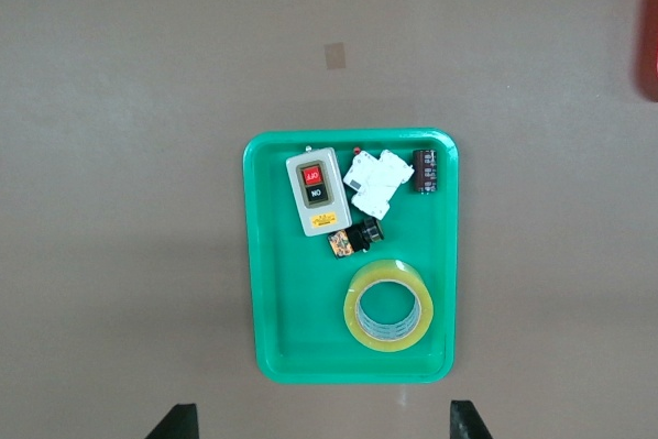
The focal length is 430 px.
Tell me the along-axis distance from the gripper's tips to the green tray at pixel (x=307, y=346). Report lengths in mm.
425 millimeters
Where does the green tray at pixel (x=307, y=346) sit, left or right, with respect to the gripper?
left
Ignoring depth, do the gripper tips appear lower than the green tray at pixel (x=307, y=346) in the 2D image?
yes
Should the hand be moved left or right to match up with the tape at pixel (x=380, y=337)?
right
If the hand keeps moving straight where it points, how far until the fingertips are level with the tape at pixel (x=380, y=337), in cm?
37.8 centimeters
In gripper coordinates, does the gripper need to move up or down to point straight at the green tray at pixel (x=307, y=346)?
down
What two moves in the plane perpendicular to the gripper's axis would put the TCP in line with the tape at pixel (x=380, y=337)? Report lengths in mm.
right by 44 millimeters, then down by 84 millimeters
